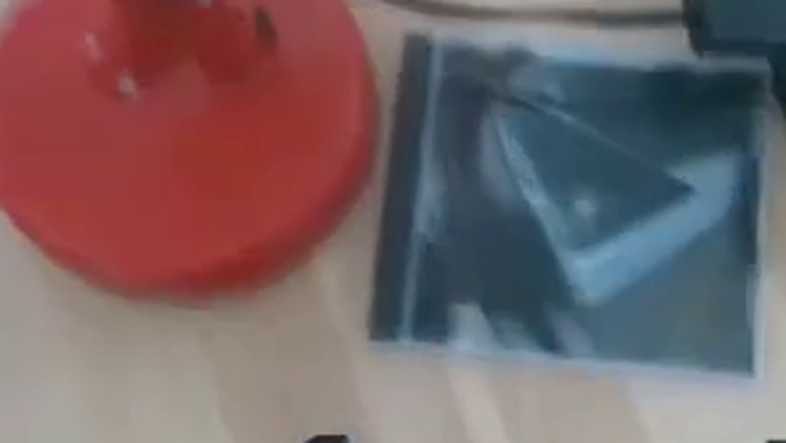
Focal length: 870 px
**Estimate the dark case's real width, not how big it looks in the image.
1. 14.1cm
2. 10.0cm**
1.

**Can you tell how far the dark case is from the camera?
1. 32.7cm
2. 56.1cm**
1.

